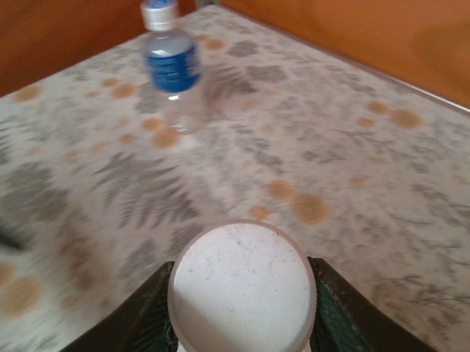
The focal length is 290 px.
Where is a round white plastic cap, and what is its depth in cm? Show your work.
Position in the image: (242, 289)
Opposite edges: (169, 286), (315, 286)
Span in pixels = 315 − 169 = 146 px
Physical span ≈ 3.8 cm
Distance = focal length × physical span / span in pixels = 290 × 3.8 / 146 = 7.5 cm
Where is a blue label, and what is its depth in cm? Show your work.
Position in the image: (175, 73)
Opposite edges: (151, 77), (199, 65)
Span in pixels = √((199 − 151)² + (77 − 65)²) = 49 px
Physical span ≈ 5.7 cm
Distance = focal length × physical span / span in pixels = 290 × 5.7 / 49 = 33.7 cm
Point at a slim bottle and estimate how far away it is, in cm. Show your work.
Position in the image: (170, 51)
Opposite edges: (149, 70), (198, 60)
Span in pixels = √((198 − 149)² + (70 − 60)²) = 50 px
Physical span ≈ 5.7 cm
Distance = focal length × physical span / span in pixels = 290 × 5.7 / 50 = 33.1 cm
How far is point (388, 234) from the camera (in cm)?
29.0
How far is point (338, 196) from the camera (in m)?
0.321
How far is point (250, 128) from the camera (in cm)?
39.7
